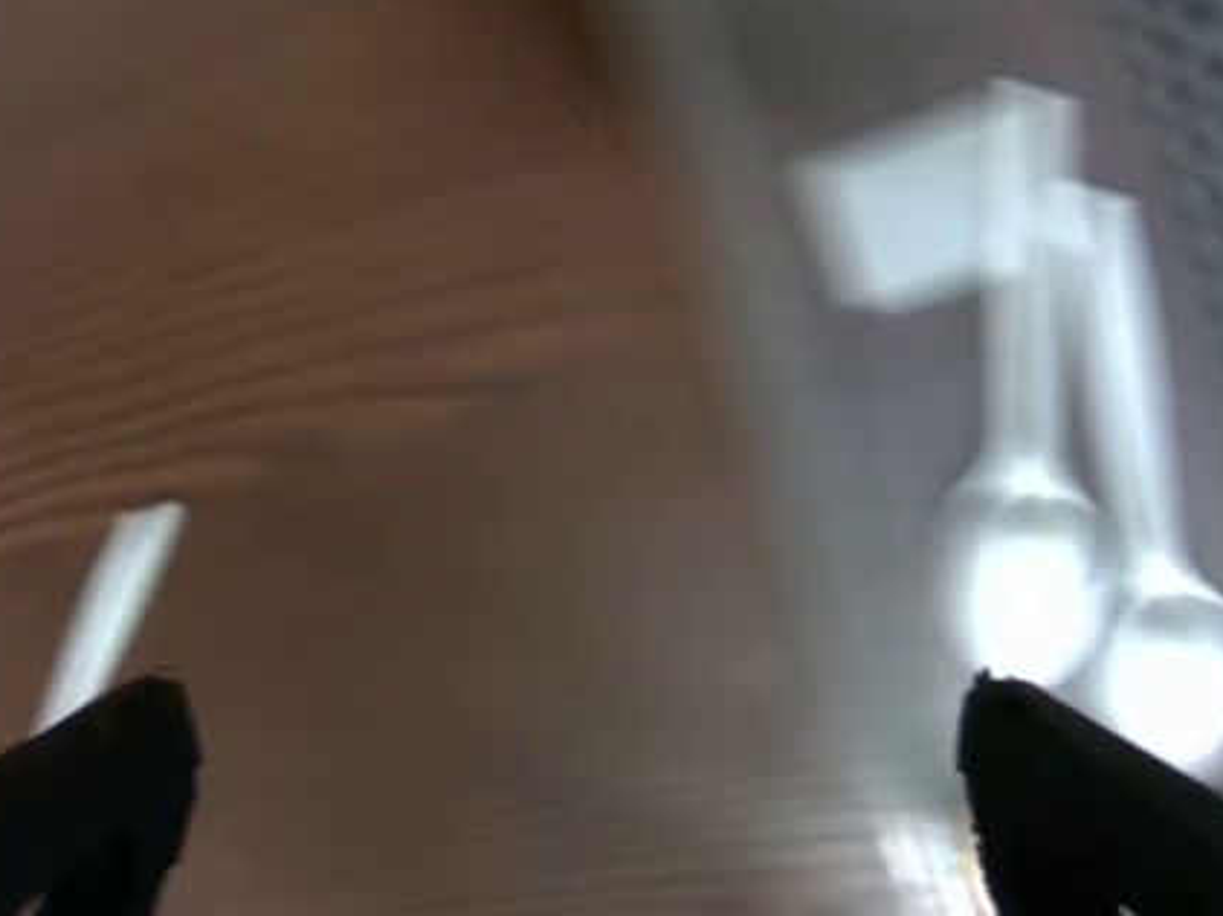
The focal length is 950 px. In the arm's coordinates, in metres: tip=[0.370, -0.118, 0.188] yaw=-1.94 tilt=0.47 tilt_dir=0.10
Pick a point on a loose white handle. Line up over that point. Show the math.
Loose white handle: pixel (114, 610)
Where the gripper would land: (714, 481)
Offset right in the image ~ -0.218 m
Offset up in the image ~ -0.055 m
Image right, in the arm's axes = (cos(yaw), sin(yaw)) = (cos(-1.94), sin(-1.94)) = (-0.361, -0.933)
Image up, in the arm's axes = (-sin(yaw), cos(yaw)) = (0.933, -0.361)
Move = offset right * image right + offset up * image up = -0.218 * (-0.361, -0.933) + (-0.055) * (0.933, -0.361) = (0.027, 0.223) m
Goal = tip + move = (0.370, -0.118) + (0.027, 0.223) = (0.397, 0.105) m
Length of the move = sqrt(0.027**2 + 0.223**2) = 0.225 m
Lined up to begin with (within 0.02 m)? 0.225 >= 0.02, so no
